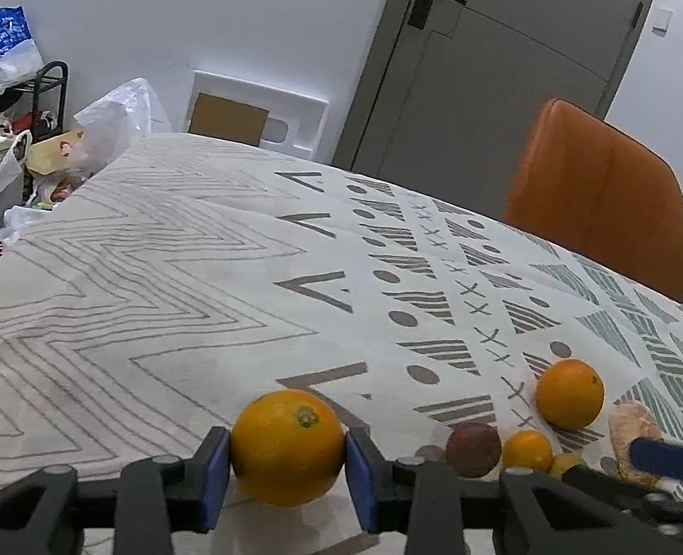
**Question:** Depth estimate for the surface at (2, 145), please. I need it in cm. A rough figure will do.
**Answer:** I'd estimate 118 cm.

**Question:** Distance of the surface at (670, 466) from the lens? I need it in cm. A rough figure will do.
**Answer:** About 20 cm.

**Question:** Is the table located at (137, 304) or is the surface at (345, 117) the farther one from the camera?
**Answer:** The surface at (345, 117), by depth.

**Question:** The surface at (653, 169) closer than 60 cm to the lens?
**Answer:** No.

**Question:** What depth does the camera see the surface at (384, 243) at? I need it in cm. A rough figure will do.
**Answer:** Its depth is about 36 cm.

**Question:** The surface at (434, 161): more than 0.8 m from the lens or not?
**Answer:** Yes.

